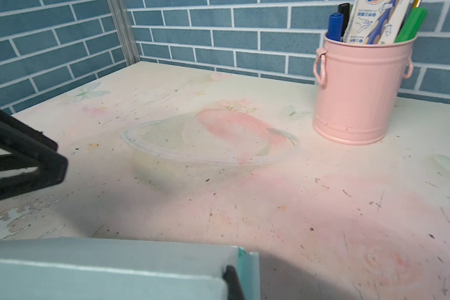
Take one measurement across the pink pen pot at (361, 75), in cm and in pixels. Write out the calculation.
Physical span ~ 11.6 cm
Edges: (361, 144), (364, 44)
Span in pixels = sqrt((364 - 361)**2 + (144 - 44)**2) = 100 px
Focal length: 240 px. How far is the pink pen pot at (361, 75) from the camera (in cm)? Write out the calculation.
Depth = focal length * physical span / span in pixels = 240 * 11.6 / 100 = 27.8 cm
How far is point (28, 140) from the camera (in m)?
0.129
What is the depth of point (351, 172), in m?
0.275
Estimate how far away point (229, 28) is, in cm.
53.8
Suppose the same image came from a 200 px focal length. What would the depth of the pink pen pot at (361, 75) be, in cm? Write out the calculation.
Depth = focal length * physical span / span in pixels = 200 * 11.6 / 100 = 23.2 cm
